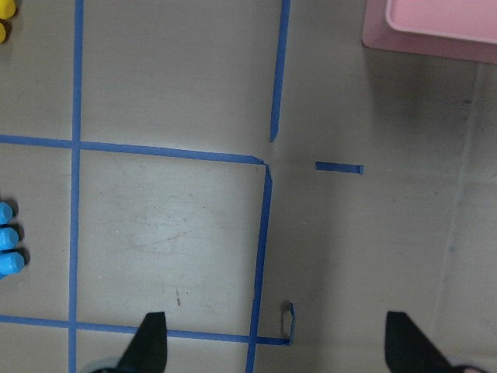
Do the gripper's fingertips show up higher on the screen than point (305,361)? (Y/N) Y
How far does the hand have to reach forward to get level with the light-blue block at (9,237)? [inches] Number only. 10.7
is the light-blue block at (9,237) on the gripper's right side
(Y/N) N
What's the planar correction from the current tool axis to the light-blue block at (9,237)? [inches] 12.1 left / 1.3 down
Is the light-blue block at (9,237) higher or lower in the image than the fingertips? higher
